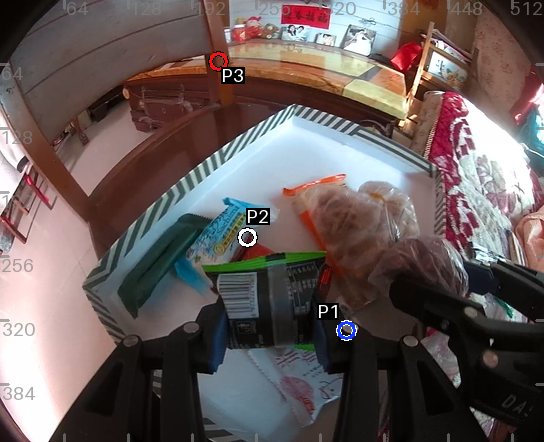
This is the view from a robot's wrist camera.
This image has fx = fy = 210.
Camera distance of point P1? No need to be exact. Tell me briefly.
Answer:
73 millimetres or so.
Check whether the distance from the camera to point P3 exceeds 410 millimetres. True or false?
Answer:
false
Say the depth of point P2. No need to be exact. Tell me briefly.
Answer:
It's 156 millimetres away.
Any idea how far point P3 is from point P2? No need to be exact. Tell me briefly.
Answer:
I get 325 millimetres.
